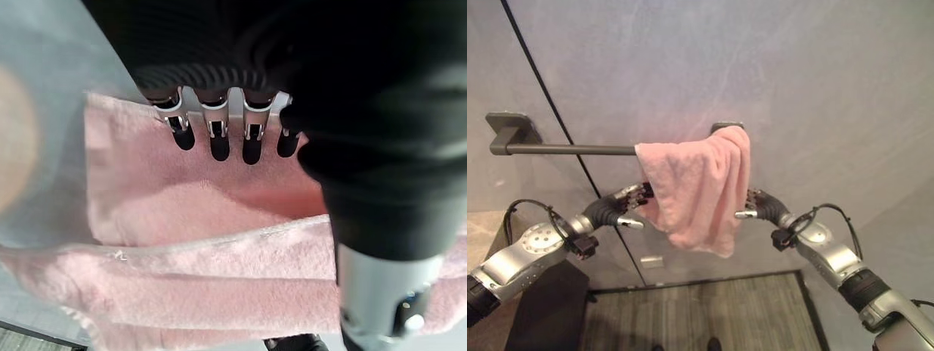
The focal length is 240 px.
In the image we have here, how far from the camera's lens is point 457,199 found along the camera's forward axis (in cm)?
5.6

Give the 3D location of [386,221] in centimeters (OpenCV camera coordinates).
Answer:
(4.2, 1.3, 6.3)

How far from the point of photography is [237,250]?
17.8 centimetres

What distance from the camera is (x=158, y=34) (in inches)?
2.64

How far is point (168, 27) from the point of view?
64mm

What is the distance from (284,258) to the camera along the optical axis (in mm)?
176

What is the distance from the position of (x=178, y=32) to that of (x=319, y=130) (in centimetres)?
4.4

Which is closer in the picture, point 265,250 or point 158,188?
point 265,250

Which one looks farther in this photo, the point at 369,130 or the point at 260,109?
the point at 260,109

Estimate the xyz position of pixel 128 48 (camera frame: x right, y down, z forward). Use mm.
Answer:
(-31, -37, 74)

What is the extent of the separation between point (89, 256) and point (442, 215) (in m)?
0.233

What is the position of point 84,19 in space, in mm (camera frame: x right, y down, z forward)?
(-87, -91, 147)

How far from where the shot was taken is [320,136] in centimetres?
6.3

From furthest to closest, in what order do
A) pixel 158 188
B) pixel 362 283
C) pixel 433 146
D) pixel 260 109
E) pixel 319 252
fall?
1. pixel 158 188
2. pixel 319 252
3. pixel 260 109
4. pixel 362 283
5. pixel 433 146

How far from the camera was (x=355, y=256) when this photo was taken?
0.250ft

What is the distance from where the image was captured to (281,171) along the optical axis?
185 mm

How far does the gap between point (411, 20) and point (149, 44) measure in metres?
0.063

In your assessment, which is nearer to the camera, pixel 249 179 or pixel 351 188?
pixel 351 188

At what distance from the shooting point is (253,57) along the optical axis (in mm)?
65

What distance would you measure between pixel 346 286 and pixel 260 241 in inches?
3.57

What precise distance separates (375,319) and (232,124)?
0.471 ft

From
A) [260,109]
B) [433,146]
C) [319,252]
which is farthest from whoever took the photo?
[319,252]

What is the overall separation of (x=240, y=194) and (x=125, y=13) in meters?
0.146
